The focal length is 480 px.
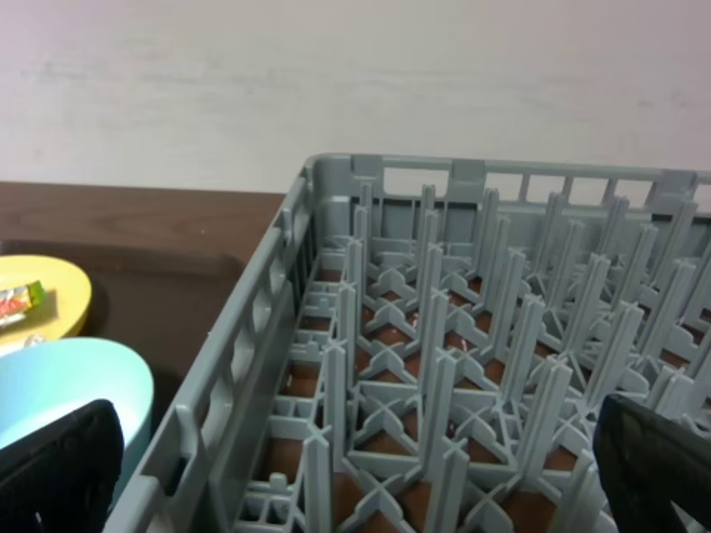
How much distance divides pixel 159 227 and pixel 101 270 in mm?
100

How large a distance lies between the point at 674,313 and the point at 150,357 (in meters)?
0.371

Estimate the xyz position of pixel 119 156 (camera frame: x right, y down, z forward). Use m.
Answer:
(-0.310, -0.145, 0.623)

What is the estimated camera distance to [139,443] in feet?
0.797

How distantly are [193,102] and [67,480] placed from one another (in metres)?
0.575

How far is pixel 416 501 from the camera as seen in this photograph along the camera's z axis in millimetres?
260

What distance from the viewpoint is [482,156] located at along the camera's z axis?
589 mm

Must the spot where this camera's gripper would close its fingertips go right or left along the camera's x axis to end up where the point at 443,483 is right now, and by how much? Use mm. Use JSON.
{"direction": "right", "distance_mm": 36}

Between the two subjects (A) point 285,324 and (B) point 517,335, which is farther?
(A) point 285,324

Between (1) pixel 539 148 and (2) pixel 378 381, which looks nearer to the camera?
(2) pixel 378 381

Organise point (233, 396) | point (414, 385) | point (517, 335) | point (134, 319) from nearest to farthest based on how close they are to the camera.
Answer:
point (233, 396) → point (517, 335) → point (414, 385) → point (134, 319)

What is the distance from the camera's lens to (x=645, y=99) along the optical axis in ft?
1.783

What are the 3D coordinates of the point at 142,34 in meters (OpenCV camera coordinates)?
(-0.246, -0.268, 0.547)

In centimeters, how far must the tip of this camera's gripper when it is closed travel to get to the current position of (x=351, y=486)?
19.2

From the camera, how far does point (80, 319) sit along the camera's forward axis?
1.220 feet

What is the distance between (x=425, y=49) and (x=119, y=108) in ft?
1.248

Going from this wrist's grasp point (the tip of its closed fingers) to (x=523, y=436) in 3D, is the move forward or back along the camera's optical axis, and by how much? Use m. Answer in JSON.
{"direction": "forward", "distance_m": 0.162}

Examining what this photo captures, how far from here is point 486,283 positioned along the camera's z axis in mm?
391

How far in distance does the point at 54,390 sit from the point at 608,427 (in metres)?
0.308

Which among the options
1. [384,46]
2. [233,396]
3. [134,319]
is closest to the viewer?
[233,396]

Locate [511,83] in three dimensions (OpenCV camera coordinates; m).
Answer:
(0.178, -0.208, 0.546)

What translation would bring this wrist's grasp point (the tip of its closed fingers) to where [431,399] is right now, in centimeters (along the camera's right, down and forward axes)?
(3.9, 3.1, 14.4)

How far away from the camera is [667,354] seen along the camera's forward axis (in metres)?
0.363

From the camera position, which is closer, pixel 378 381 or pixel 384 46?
pixel 378 381

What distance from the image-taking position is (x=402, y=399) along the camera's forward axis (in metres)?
0.318

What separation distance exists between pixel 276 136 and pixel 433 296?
1.292 ft

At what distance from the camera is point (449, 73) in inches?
21.44
